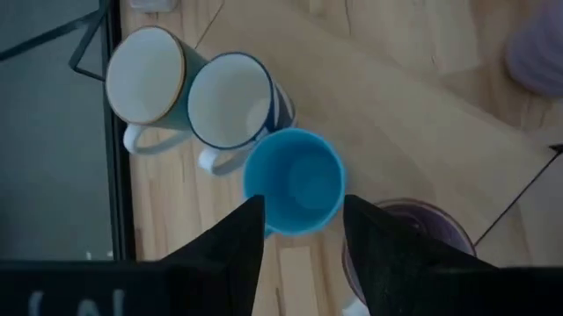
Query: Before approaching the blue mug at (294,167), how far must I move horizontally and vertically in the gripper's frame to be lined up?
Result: right 0.1 centimetres / down 6.0 centimetres
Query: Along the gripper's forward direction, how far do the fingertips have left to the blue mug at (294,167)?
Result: 20.2 centimetres
